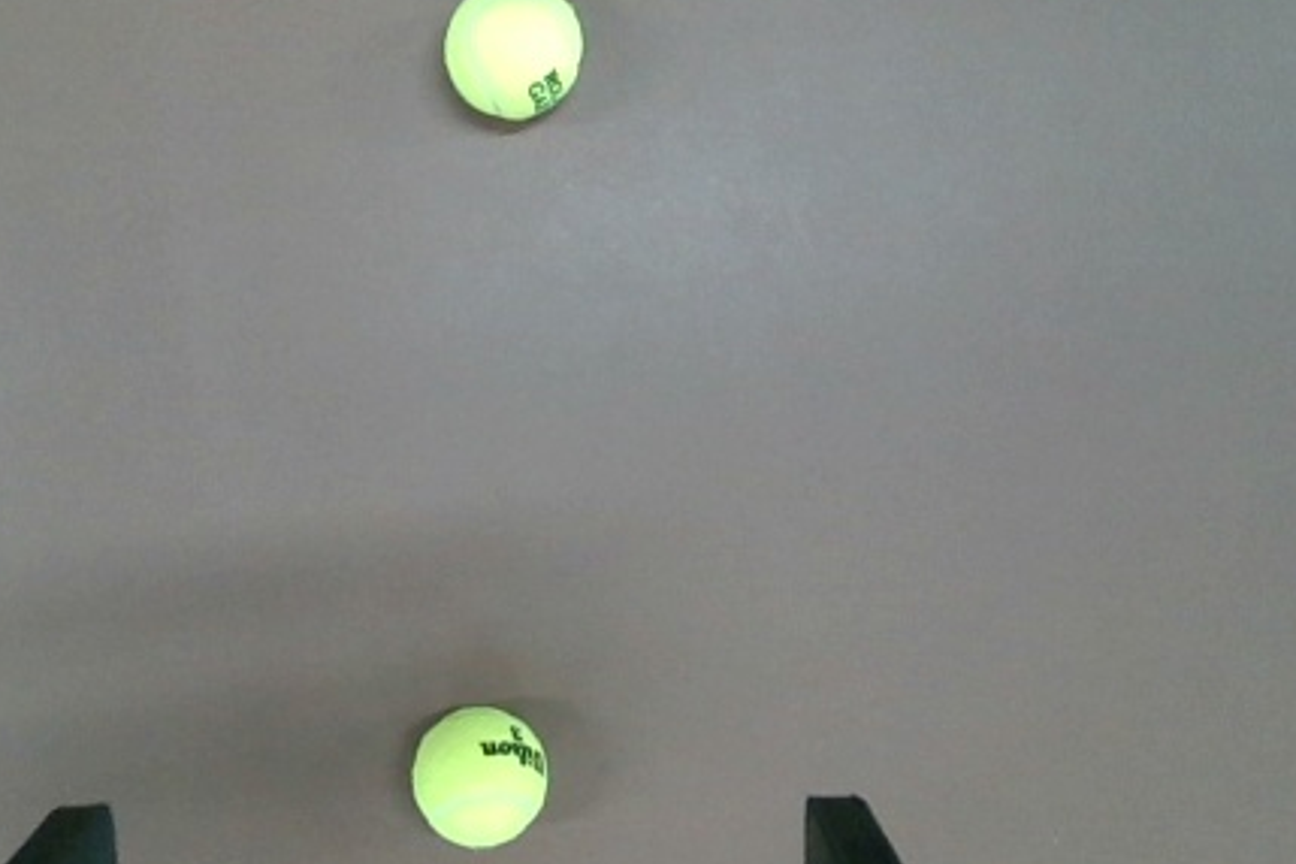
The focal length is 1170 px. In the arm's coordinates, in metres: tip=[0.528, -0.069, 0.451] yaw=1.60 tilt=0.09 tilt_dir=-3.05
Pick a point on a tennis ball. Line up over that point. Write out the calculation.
Tennis ball: at (481, 759)
Where the gripper would land: (516, 488)
Error right in the image: about -0.018 m
Error up in the image: about -0.125 m
Image right, in the arm's axes = (cos(yaw), sin(yaw)) = (cos(1.60), sin(1.60)) = (-0.029, 1.000)
Image up, in the arm's axes = (-sin(yaw), cos(yaw)) = (-1.000, -0.029)
Move = error right * image right + error up * image up = -0.018 * (-0.029, 1.000) + (-0.125) * (-1.000, -0.029) = (0.126, -0.014) m
New position = tip + move = (0.528, -0.069) + (0.126, -0.014) = (0.654, -0.083) m
Length of the move = sqrt(0.126^2 + (-0.014)^2) = 0.127 m
Lined up before moving (within 0.02 m)? 0.127 >= 0.02, so no
